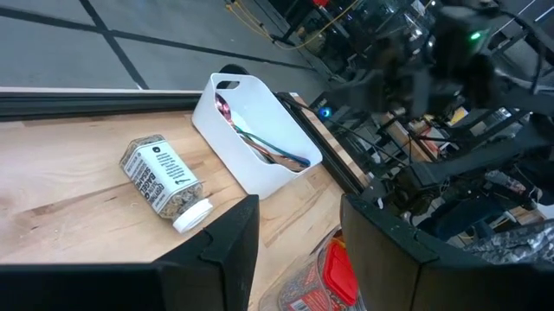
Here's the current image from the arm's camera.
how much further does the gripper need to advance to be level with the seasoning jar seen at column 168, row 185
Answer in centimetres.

16.2

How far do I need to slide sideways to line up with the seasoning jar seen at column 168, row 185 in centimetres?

12.3 left

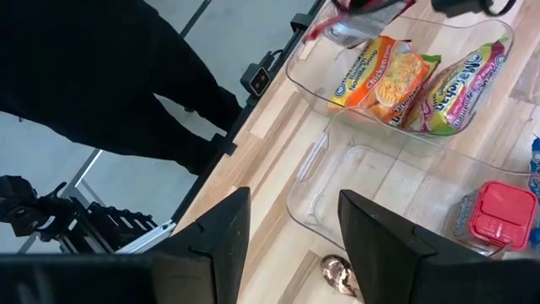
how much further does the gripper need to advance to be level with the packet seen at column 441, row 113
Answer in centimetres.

22.1

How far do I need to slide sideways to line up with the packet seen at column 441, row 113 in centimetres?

19.0 right

